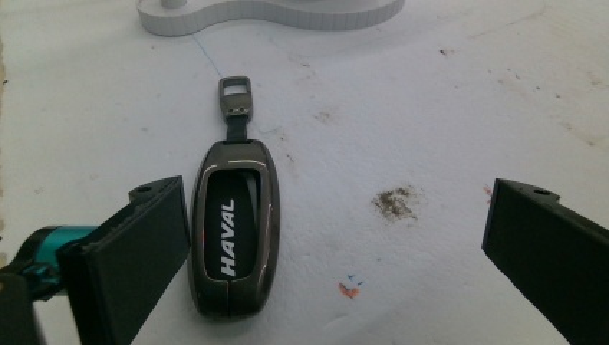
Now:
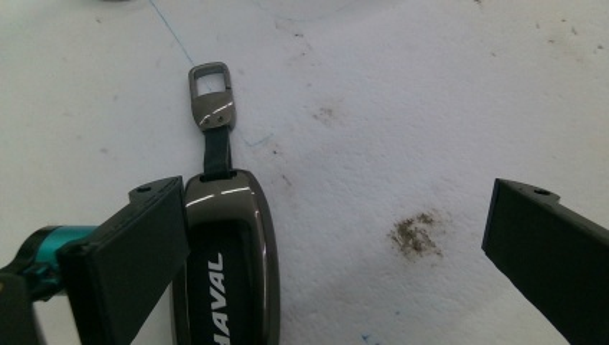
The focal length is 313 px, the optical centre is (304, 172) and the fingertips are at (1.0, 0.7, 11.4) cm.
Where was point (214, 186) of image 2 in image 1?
[234, 148]
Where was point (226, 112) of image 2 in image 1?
[247, 106]
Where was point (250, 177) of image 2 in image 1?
[263, 146]
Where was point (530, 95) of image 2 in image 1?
[486, 114]
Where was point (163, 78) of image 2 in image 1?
[198, 85]
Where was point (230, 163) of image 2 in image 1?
[247, 138]
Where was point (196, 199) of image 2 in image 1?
[218, 155]
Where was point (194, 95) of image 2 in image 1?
[222, 95]
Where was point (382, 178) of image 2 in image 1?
[368, 162]
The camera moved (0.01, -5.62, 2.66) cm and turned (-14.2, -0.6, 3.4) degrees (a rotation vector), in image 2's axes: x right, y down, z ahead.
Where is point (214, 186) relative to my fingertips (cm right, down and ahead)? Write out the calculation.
In image 1: (234, 148)
Lens distortion: small
With the camera's turn undone = (234, 148) rotated by (14.2, 0.6, -3.4) degrees = (230, 71)
Parallax in y = 71 - 186 = -115 px
Pixels from centre = 71 - 172 = -101 px
Depth = (focal length * move down - pixels from centre * move ahead) / parallax = (313 * (-5.62) - (-101) * 2.66) / (-115) = (-1759.06 - (-268.66)) / (-115) = -1490.4 / (-115) = 13.0 cm
Right of the camera = (x - centre x) * depth / focal length = (214 - 304) * 13.0 / 313 = -3.7 cm
Down from the camera = (y - centre y) * depth / focal length = (186 - 172) * 13.0 / 313 = 0.6 cm
Offset = (right, down, depth) - fingertips = (-3.7, 0.6, 13.0) - (1.0, 0.7, 11.4) = (-4.7, -0.1, 1.6) cm
Would the fingertips close on that exact spot? no
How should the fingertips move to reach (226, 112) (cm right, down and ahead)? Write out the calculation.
In image 1: (247, 106)
Lens distortion: small
With the camera's turn undone = (247, 106) rotated by (14.2, 0.6, -3.4) degrees = (239, 23)
Parallax in y = 23 - 112 = -89 px
Pixels from centre = 23 - 172 = -149 px
Depth = (focal length * move down - pixels from centre * move ahead) / parallax = (313 * (-5.62) - (-149) * 2.66) / (-89) = (-1759.06 - (-396.34)) / (-89) = -1362.72 / (-89) = 15.3 cm
Right of the camera = (x - centre x) * depth / focal length = (226 - 304) * 15.3 / 313 = -3.8 cm
Down from the camera = (y - centre y) * depth / focal length = (112 - 172) * 15.3 / 313 = -2.9 cm
Offset = (right, down, depth) - fingertips = (-3.8, -2.9, 15.3) - (1.0, 0.7, 11.4) = (-4.8, -3.6, 3.9) cm
Would the fingertips close on that exact spot? no
